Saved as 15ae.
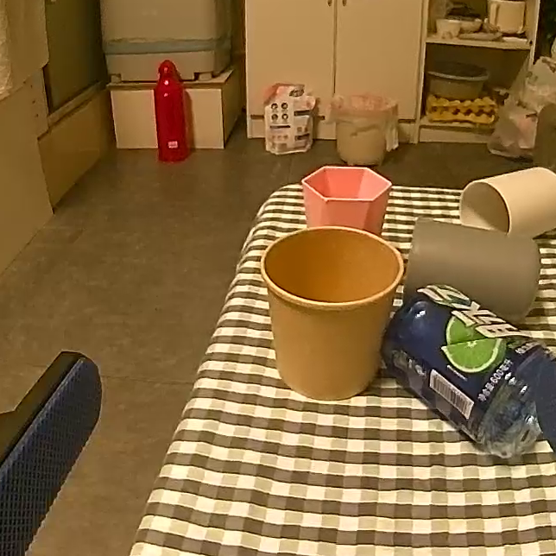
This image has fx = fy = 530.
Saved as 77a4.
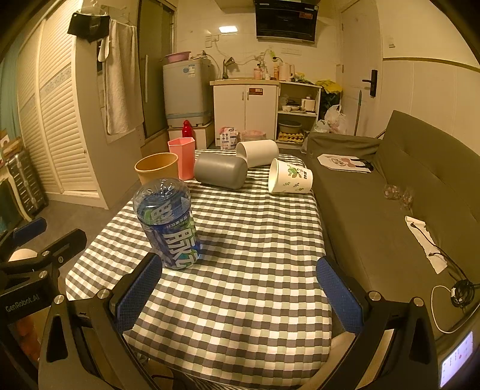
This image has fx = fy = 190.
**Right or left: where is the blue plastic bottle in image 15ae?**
right

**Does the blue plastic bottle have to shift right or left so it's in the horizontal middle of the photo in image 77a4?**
right

